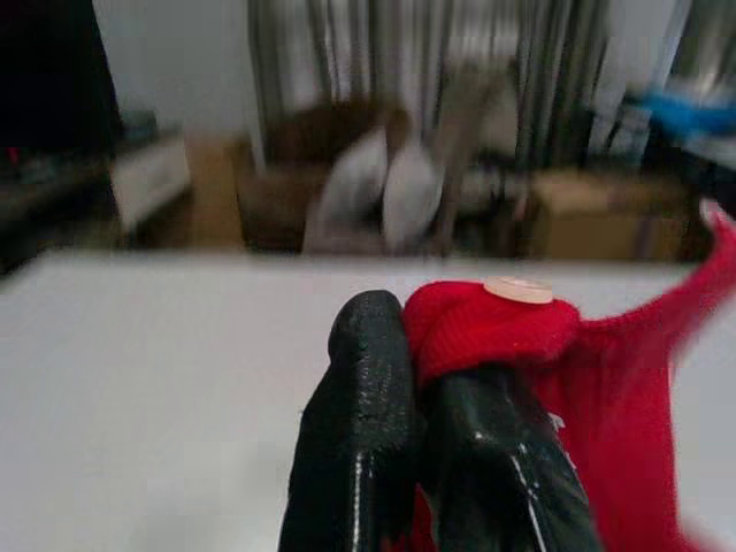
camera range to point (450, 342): 6.9 centimeters
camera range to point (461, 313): 7.4 centimeters
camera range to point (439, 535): 6.5 centimeters
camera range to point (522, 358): 6.8 centimeters
